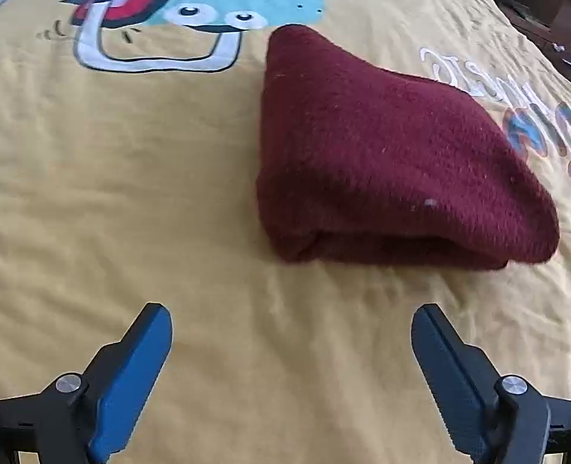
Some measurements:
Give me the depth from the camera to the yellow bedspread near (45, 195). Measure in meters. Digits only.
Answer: 0.27
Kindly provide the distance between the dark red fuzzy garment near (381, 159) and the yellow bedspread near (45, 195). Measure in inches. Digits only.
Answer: 11
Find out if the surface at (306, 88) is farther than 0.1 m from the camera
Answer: yes
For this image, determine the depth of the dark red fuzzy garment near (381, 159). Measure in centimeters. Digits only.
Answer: 25
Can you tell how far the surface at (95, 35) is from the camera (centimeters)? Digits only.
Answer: 43
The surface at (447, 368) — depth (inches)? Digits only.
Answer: 3
